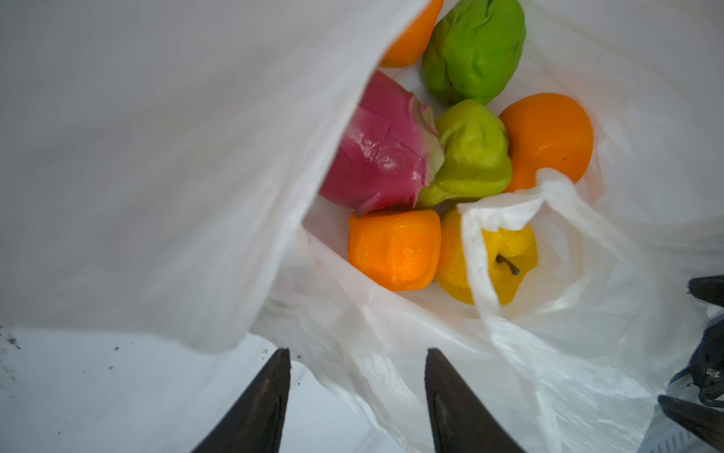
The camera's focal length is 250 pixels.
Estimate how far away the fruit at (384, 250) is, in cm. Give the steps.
Physical span ≈ 6.2 cm
Opposite edges: (348, 250), (440, 250)
Span in the image = 440 - 348 = 92 px
Depth = focal length · physical span / span in the image = 250 · 6.2 / 92 = 16.8 cm
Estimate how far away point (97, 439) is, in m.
0.197
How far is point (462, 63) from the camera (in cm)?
17.8
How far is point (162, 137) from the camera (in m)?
0.193
